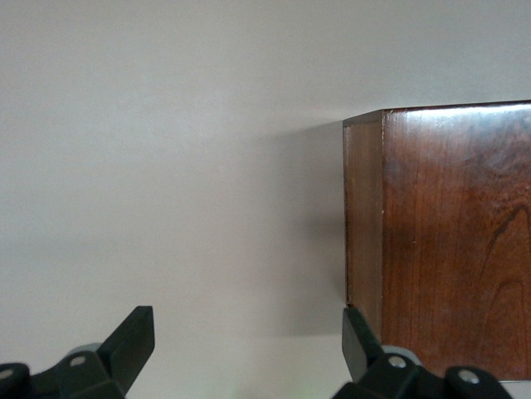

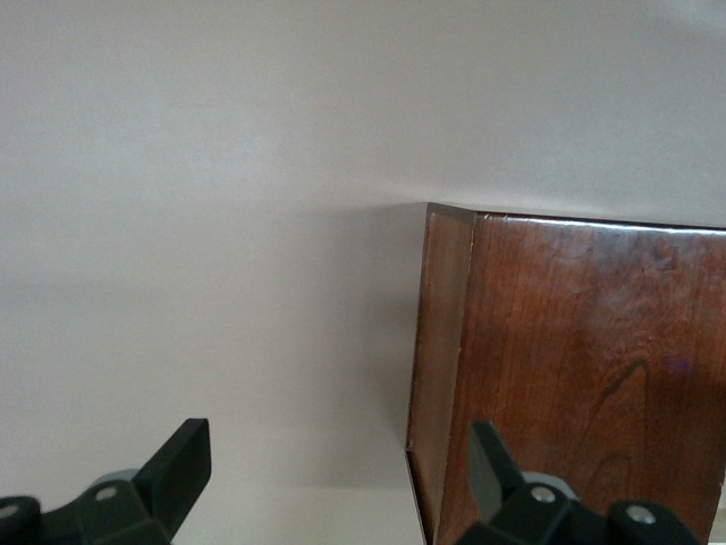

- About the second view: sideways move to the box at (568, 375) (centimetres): 18.1 to the right
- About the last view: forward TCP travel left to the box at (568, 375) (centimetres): 20.3
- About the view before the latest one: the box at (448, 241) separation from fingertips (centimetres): 30.0
